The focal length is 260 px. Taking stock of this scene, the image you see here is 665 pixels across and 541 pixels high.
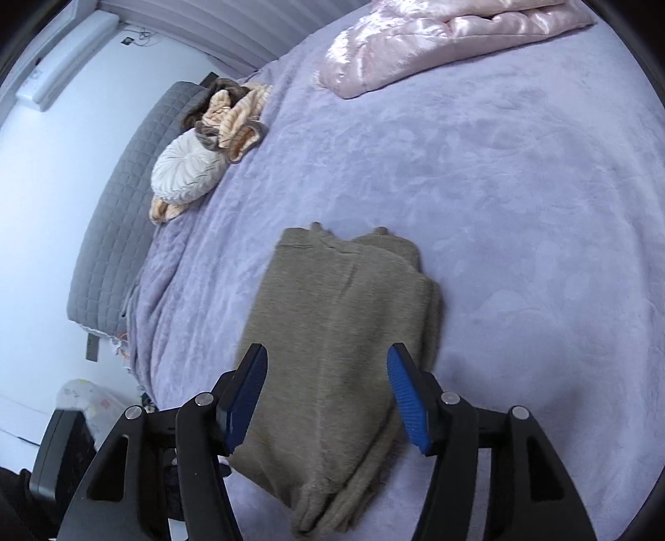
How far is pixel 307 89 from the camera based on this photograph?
0.517 m

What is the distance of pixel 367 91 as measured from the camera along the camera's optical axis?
1.149ft

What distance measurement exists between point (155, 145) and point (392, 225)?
1.522m

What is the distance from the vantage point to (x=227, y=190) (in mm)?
670

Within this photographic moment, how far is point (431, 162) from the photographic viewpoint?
0.727 feet

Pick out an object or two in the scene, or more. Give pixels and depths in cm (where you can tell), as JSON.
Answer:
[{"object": "pink satin quilt", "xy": [449, 37]}, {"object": "grey quilted headboard", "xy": [112, 232], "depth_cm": 96.0}, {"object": "round white cushion", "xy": [187, 170], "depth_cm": 68.2}, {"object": "bag", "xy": [87, 403]}]

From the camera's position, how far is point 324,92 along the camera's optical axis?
467mm

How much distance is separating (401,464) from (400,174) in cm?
27.5

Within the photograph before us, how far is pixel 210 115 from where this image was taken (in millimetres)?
682

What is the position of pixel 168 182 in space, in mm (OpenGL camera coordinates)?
(-538, 346, -692)

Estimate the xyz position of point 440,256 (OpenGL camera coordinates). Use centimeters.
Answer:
(9.3, 2.4, -19.7)

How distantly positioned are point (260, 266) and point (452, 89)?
37.3cm

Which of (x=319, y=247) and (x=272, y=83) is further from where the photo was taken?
(x=272, y=83)

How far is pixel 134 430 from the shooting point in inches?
1.97

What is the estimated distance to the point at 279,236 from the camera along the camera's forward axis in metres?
0.373

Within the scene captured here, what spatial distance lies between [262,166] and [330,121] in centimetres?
20.2

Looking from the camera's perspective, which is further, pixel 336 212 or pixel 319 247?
pixel 336 212

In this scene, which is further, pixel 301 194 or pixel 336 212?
pixel 301 194
